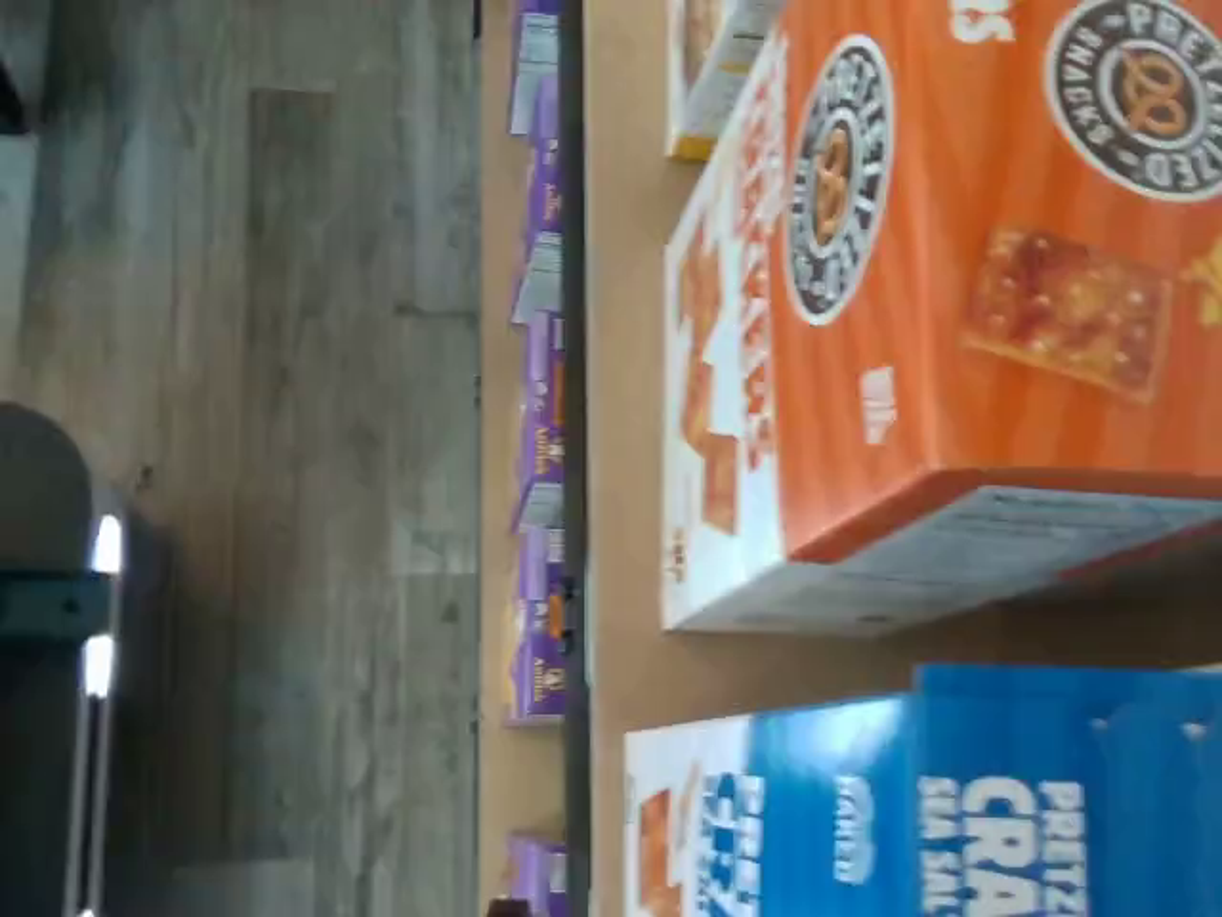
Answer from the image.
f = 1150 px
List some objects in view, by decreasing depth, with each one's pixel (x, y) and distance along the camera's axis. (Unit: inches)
1. purple box: [539, 29]; 38.9 in
2. purple box: [539, 279]; 38.7 in
3. purple box: [541, 459]; 33.5 in
4. purple box: [537, 665]; 32.0 in
5. purple box: [537, 864]; 30.7 in
6. white yellow box: [713, 44]; 14.2 in
7. orange cracker box: [944, 318]; 7.4 in
8. blue cracker box: [969, 791]; 6.5 in

